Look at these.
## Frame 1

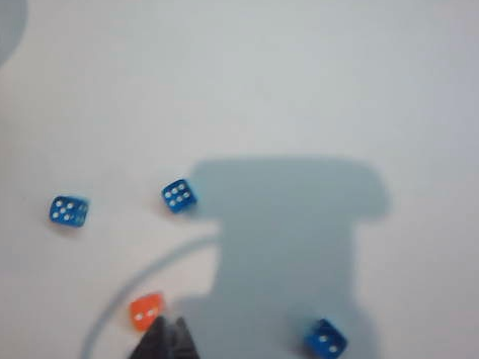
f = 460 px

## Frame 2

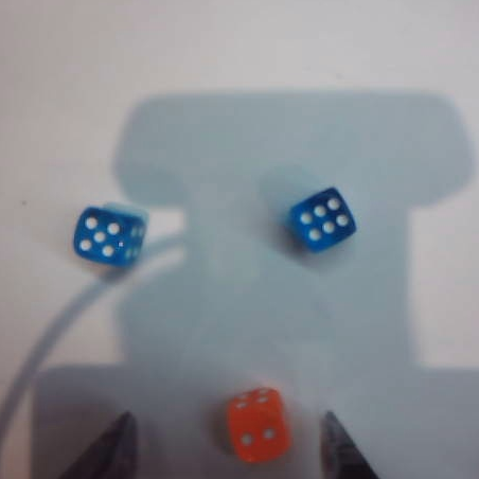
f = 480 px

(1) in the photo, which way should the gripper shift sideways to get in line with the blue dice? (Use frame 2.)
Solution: Right.
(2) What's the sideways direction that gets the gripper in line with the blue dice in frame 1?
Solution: Right.
